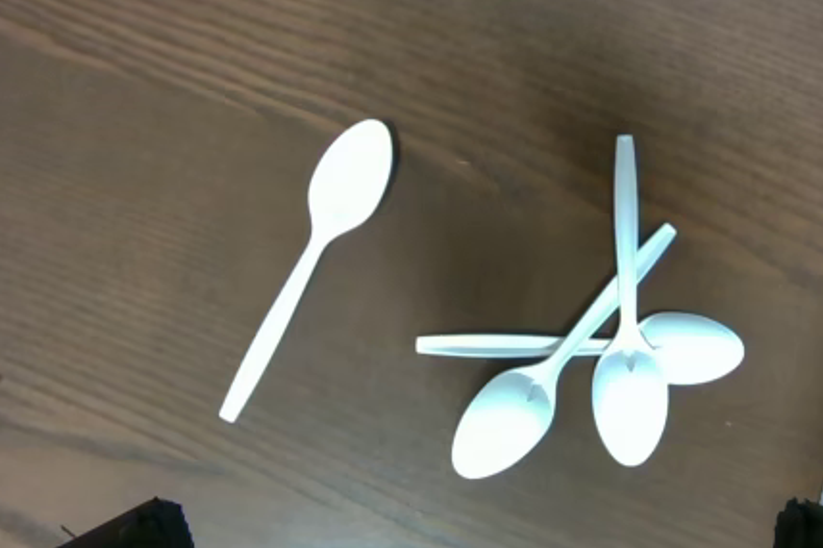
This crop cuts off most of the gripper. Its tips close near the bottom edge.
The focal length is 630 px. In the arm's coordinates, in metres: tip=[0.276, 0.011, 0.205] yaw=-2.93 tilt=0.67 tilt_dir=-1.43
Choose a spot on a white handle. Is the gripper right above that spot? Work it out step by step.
White handle: pixel (264, 345)
Where the gripper would land: (449, 476)
Error right in the image ≈ -0.095 m
Error up in the image ≈ 0.063 m
Image right, in the arm's axes = (cos(yaw), sin(yaw)) = (cos(-2.93), sin(-2.93)) = (-0.978, -0.210)
Image up, in the arm's axes = (-sin(yaw), cos(yaw)) = (0.210, -0.978)
Move = error right × image right + error up × image up = -0.095 × (-0.978, -0.210) + 0.063 × (0.210, -0.978) = (0.106, -0.042) m
Target = tip + move = (0.276, 0.011) + (0.106, -0.042) = (0.382, -0.031) m
Distance to move = √(0.106² + (-0.042)²) = 0.114 m
Lined up (within 0.02 m)? 0.114 ≥ 0.02, so no
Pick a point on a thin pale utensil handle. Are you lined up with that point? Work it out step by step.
Thin pale utensil handle: pixel (656, 245)
Where the gripper would land: (449, 476)
Error right in the image ≈ 0.107 m
Error up in the image ≈ 0.119 m
Image right, in the arm's axes = (cos(yaw), sin(yaw)) = (cos(-2.93), sin(-2.93)) = (-0.978, -0.210)
Image up, in the arm's axes = (-sin(yaw), cos(yaw)) = (0.210, -0.978)
Move = error right × image right + error up × image up = 0.107 × (-0.978, -0.210) + 0.119 × (0.210, -0.978) = (-0.080, -0.139) m
Target = tip + move = (0.276, 0.011) + (-0.080, -0.139) = (0.196, -0.128) m
Distance to move = √((-0.080)² + (-0.139)²) = 0.160 m
Lined up (within 0.02 m)? 0.160 ≥ 0.02, so no
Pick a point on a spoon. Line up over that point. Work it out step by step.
Spoon: pixel (349, 179)
Where the gripper would land: (449, 476)
Error right in the image ≈ -0.054 m
Error up in the image ≈ 0.149 m
Image right, in the arm's axes = (cos(yaw), sin(yaw)) = (cos(-2.93), sin(-2.93)) = (-0.978, -0.210)
Image up, in the arm's axes = (-sin(yaw), cos(yaw)) = (0.210, -0.978)
Move = error right × image right + error up × image up = -0.054 × (-0.978, -0.210) + 0.149 × (0.210, -0.978) = (0.084, -0.134) m
Target = tip + move = (0.276, 0.011) + (0.084, -0.134) = (0.360, -0.123) m
Distance to move = √(0.084² + (-0.134)²) = 0.158 m
Already lined up (within 0.02 m)? 0.158 ≥ 0.02, so no
